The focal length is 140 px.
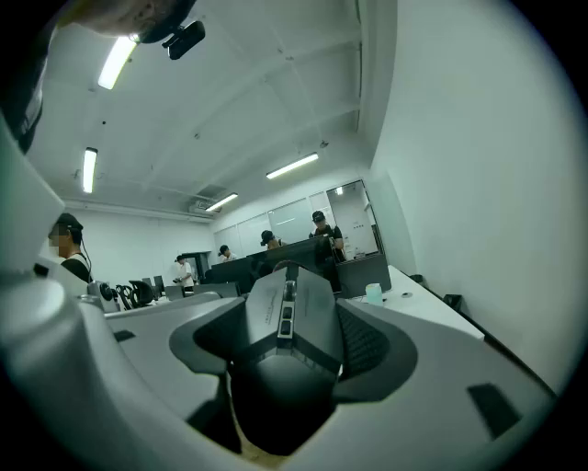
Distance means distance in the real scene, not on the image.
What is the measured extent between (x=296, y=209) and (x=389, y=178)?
2.126 meters

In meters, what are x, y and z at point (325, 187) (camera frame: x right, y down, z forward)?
(0.749, -1.080, 3.138)

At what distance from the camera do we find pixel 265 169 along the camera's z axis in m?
3.692

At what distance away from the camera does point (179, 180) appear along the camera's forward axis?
293.4cm

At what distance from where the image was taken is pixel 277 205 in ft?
11.774

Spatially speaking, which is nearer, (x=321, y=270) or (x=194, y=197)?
(x=321, y=270)

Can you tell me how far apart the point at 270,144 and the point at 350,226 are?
254.8 cm

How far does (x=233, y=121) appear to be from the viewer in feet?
6.443

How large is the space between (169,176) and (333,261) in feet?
13.450

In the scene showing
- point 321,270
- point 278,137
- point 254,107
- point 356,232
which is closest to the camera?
point 321,270

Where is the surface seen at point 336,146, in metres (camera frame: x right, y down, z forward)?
(1.045, -2.107, 2.993)

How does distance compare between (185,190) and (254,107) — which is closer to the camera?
(254,107)

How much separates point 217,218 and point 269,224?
2.181 m

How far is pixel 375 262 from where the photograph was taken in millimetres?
779

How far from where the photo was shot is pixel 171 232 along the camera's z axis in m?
3.537

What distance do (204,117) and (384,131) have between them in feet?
9.110

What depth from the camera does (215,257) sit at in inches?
179.15

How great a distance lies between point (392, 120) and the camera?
3.814 feet

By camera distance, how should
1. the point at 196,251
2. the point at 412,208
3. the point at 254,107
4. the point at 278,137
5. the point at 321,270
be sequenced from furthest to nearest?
the point at 196,251 > the point at 278,137 > the point at 254,107 > the point at 412,208 > the point at 321,270

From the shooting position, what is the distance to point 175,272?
3.429 meters

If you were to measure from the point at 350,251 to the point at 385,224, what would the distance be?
1033mm

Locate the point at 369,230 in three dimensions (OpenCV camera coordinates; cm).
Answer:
(177.4, -5.9, 300.8)

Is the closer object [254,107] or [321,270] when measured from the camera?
[321,270]
